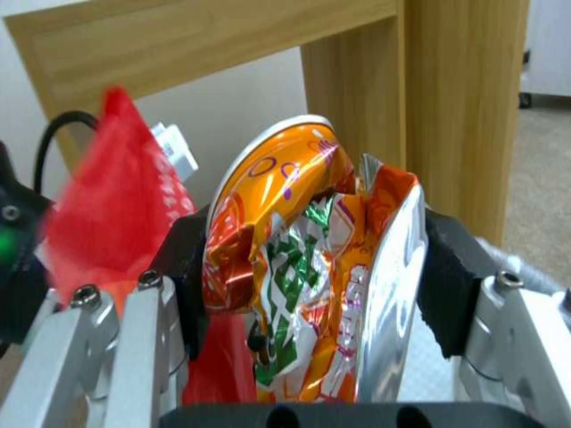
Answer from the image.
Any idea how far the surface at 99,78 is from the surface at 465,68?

It's about 596 millimeters.

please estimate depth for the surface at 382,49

Roughly 563 millimeters from the viewpoint.

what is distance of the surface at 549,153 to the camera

Somewhere near 858 millimeters.

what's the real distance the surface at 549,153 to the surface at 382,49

Around 678 millimeters.

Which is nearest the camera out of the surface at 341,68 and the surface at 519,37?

The surface at 519,37.

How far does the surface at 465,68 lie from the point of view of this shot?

It's 532 millimeters away.

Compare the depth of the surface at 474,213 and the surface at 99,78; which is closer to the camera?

The surface at 99,78, by the look of it.

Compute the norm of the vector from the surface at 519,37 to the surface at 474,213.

It comes to 262 millimeters.

